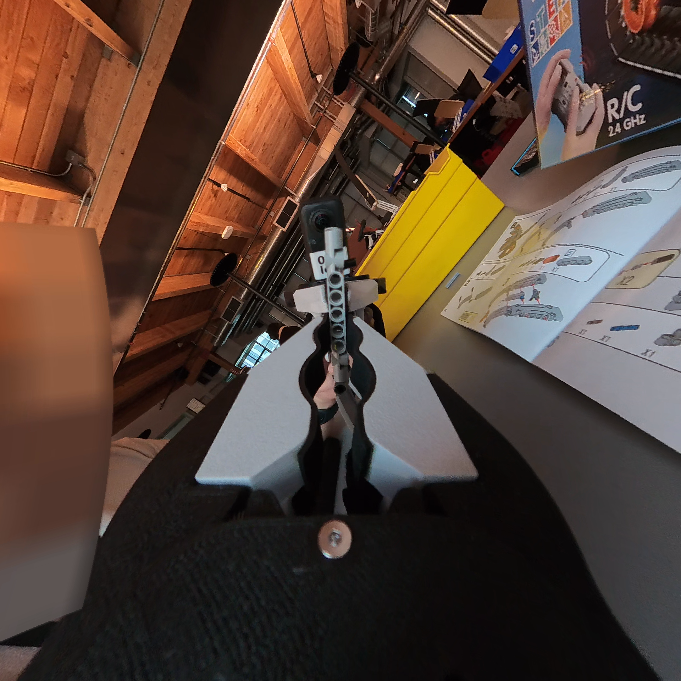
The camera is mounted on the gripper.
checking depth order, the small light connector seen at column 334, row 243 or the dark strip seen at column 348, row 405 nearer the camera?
The small light connector
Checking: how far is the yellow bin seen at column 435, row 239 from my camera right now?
Around 37.5 cm
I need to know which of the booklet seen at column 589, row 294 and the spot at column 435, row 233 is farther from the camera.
The spot at column 435, row 233
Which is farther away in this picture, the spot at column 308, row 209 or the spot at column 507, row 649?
The spot at column 308, row 209
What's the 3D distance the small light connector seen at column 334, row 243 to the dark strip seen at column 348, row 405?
Around 8.2 cm
